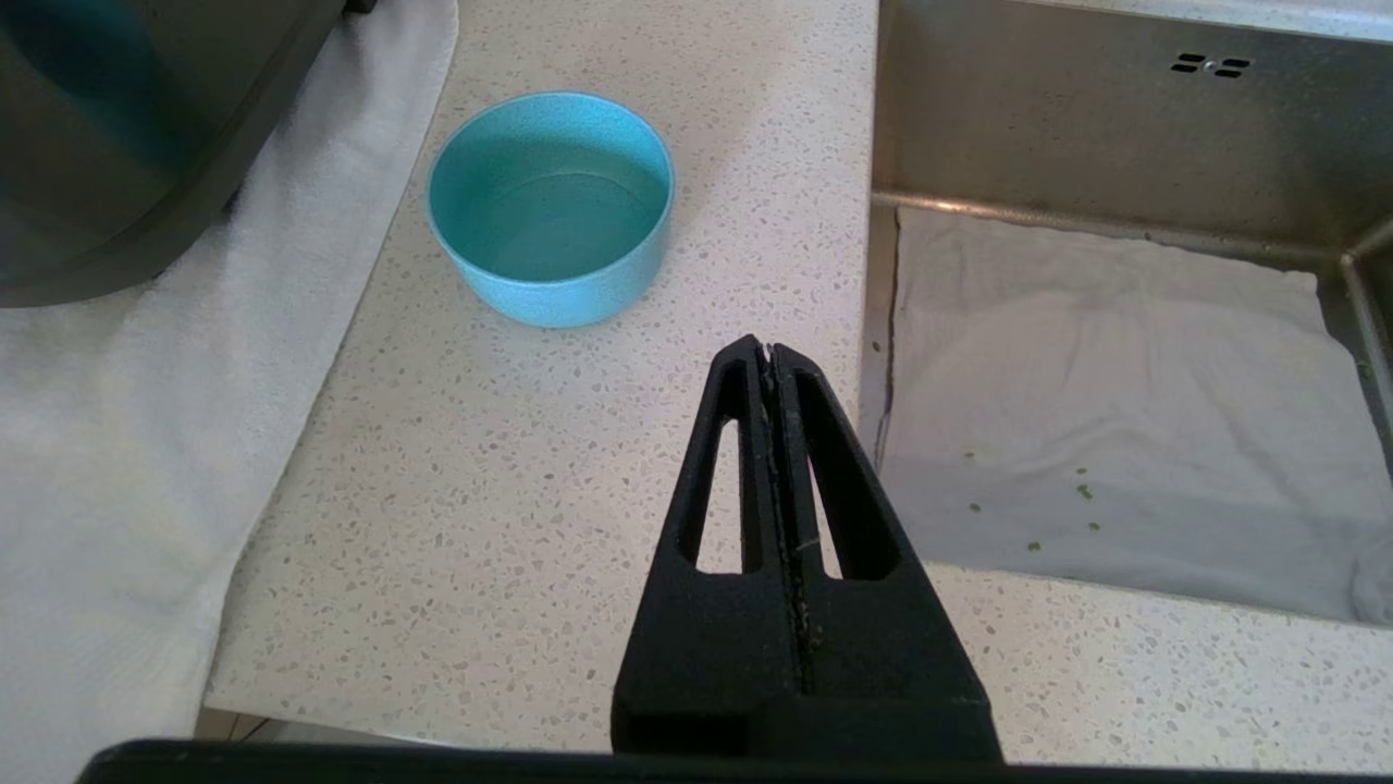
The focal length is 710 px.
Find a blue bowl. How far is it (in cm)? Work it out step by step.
Location: (550, 208)
Opposite edges: (529, 324), (565, 93)
Apparent span = sqrt((565 - 529)^2 + (324 - 93)^2) = 234 px
Physical span ≈ 10.6 cm
Distance from the camera = focal length * physical span / apparent span = 710 * 10.6 / 234 = 32.2 cm
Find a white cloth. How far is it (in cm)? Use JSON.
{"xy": [142, 436], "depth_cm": 31.2}
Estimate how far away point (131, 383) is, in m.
0.321
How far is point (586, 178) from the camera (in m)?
0.353
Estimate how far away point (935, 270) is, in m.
0.587
